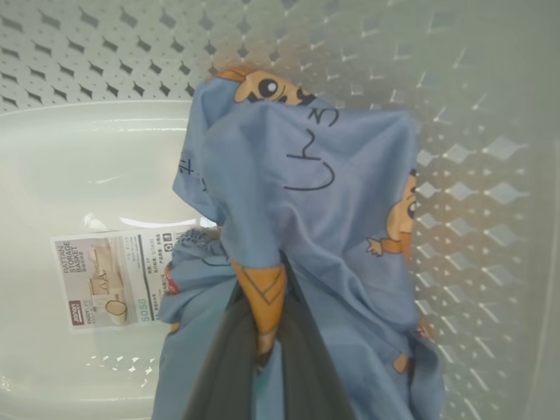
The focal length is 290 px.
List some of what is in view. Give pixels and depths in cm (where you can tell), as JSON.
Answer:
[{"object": "basket", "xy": [6, 192], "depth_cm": 13.1}, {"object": "paper label", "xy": [114, 279], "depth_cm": 14.9}, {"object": "clothes", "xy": [297, 192]}]

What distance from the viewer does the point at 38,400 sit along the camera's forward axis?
0.483 ft

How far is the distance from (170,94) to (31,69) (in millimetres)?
50

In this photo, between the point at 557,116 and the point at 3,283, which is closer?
the point at 557,116

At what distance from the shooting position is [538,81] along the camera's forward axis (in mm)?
71

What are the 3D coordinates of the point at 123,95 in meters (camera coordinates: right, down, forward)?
(-0.069, -0.051, 0.124)

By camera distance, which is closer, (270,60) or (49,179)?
(270,60)

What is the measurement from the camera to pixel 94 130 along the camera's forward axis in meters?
0.136

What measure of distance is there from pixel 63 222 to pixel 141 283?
0.167 feet

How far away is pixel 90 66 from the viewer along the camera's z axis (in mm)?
100

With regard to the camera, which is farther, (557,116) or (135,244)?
(135,244)

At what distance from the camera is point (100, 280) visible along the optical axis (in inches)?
5.80

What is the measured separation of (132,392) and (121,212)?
0.357 feet

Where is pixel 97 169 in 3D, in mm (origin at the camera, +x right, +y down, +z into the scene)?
(-93, -21, 140)

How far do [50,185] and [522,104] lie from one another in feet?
0.622

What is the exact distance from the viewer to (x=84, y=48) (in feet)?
0.294

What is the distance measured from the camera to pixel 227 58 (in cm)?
10.2

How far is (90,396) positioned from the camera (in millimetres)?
153
